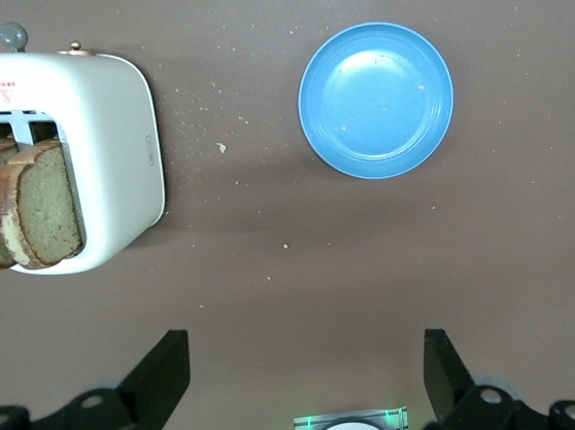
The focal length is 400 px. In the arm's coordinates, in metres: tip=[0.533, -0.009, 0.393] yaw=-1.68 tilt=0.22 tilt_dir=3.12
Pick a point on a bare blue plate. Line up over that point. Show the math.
Bare blue plate: at (376, 101)
Spot straight below the gripper: (319, 147)
Gap right in the image ≈ 0.076 m
Gap up in the image ≈ 0.057 m
Image right, in the arm's axes = (cos(yaw), sin(yaw)) = (cos(-1.68), sin(-1.68)) = (-0.109, -0.994)
Image up, in the arm's axes = (-sin(yaw), cos(yaw)) = (0.994, -0.109)
Move = gap right × image right + gap up × image up = 0.076 × (-0.109, -0.994) + 0.057 × (0.994, -0.109) = (0.048, -0.082) m
Goal = tip + move = (0.533, -0.009) + (0.048, -0.082) = (0.581, -0.091) m
Distance to move = √(0.048² + (-0.082)²) = 0.095 m
Lined up to begin with (within 0.02 m)? 0.095 ≥ 0.02, so no
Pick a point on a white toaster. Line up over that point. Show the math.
White toaster: at (113, 163)
Spot straight below the gripper: (319, 147)
Gap right in the image ≈ -0.209 m
Gap up in the image ≈ 0.013 m, ignoring height (the point only appears below the landing spot because of the viewpoint)
Image right, in the arm's axes = (cos(yaw), sin(yaw)) = (cos(-1.68), sin(-1.68)) = (-0.109, -0.994)
Image up, in the arm's axes = (-sin(yaw), cos(yaw)) = (0.994, -0.109)
Move = gap right × image right + gap up × image up = -0.209 × (-0.109, -0.994) + 0.013 × (0.994, -0.109) = (0.036, 0.206) m
Goal = tip + move = (0.533, -0.009) + (0.036, 0.206) = (0.569, 0.197) m
Distance to move = √(0.036² + 0.206²) = 0.209 m
Lined up to begin with (within 0.02 m)? 0.209 ≥ 0.02, so no
